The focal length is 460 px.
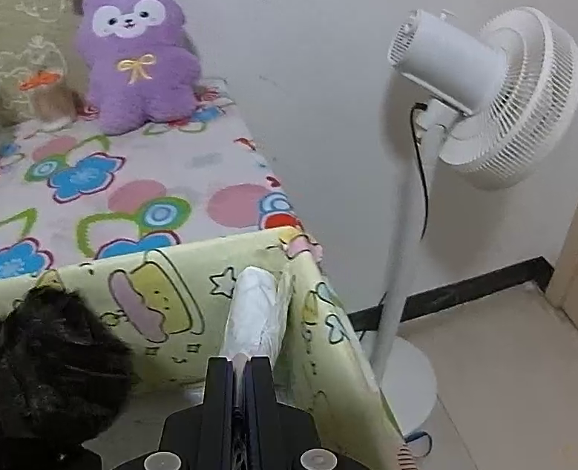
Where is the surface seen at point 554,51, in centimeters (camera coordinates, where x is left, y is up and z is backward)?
(-34.3, 23.2, -47.7)

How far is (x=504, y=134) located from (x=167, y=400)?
1.671 ft

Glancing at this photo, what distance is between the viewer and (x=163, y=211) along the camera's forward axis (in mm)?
370

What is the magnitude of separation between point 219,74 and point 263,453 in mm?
646

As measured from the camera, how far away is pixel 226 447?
0.082m

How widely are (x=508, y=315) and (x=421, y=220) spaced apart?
65.6cm

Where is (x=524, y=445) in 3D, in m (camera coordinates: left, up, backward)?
(-0.561, -0.473, -0.879)

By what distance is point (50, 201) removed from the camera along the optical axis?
0.395 m

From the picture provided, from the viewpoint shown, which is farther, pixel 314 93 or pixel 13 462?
pixel 314 93

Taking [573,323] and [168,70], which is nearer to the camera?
[168,70]

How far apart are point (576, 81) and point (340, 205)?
1.625ft

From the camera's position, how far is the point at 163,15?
0.498m

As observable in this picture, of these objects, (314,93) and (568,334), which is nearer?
(314,93)

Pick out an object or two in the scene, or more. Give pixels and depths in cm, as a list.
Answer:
- white floor fan (484, 97): 57.3 cm
- white rolled soft pack (257, 312): 15.4 cm

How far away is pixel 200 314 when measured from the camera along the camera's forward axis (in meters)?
0.189

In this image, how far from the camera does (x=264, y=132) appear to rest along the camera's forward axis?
0.731 metres

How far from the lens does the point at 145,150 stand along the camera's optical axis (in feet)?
1.522

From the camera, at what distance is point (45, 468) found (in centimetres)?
10.2
